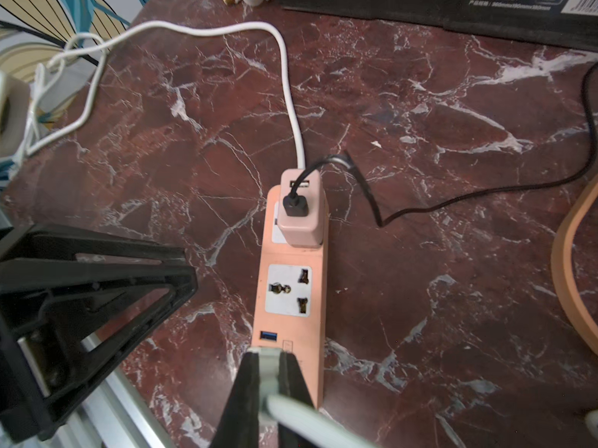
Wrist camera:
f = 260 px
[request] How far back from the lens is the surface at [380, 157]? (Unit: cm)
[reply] That's 24.3 centimetres.
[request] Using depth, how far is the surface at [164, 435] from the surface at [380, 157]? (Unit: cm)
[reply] That's roughly 29.2 centimetres.
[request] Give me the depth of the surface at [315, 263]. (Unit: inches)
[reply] Looks like 7.6 inches.
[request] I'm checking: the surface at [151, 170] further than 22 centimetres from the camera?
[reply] Yes.
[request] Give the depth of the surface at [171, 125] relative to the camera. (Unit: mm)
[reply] Maybe 311 millimetres.
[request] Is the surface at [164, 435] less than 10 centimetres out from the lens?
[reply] No.
